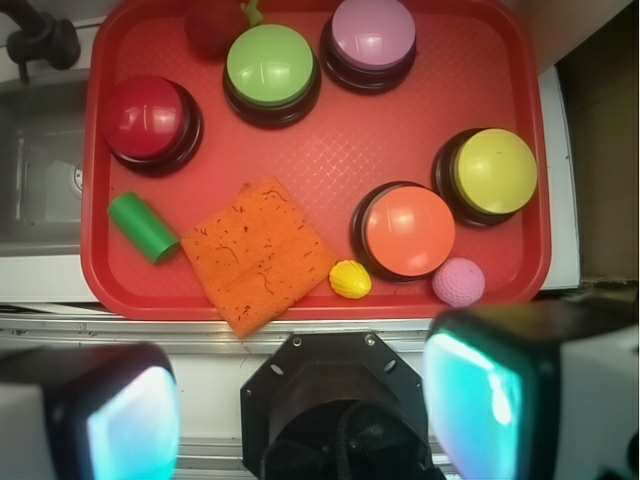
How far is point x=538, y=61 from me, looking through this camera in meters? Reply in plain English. Seen from the camera, point x=538, y=61 lies at a depth of 0.296 metres.
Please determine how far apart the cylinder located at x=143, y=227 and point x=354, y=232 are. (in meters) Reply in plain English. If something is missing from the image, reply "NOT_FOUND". The segment joining the cylinder located at x=143, y=227 and point x=354, y=232 has a length of 0.173 metres.
